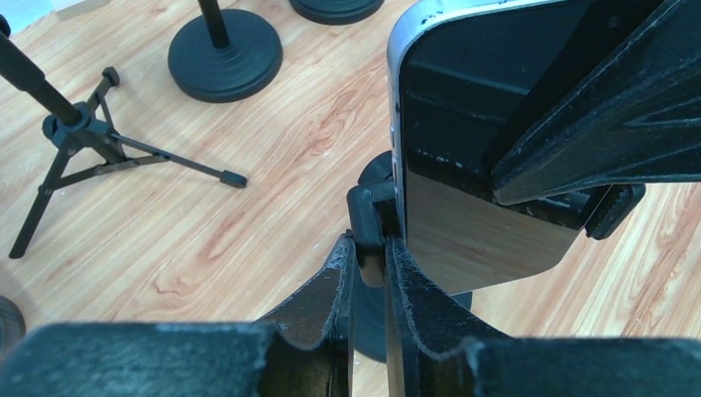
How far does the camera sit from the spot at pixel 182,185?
Looks like 15.2 in.
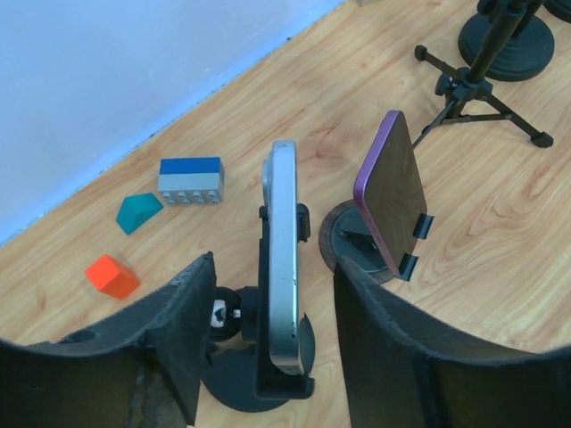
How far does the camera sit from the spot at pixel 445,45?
Looks like 19.7 in.
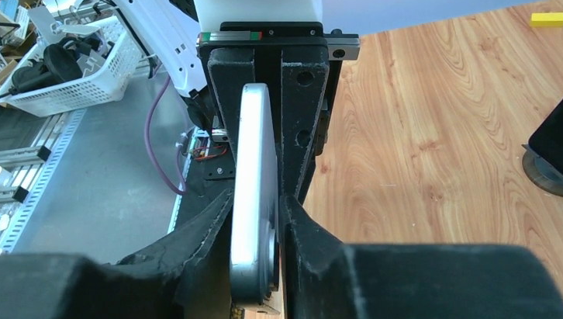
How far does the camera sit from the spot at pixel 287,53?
Looks like 5.9 in.
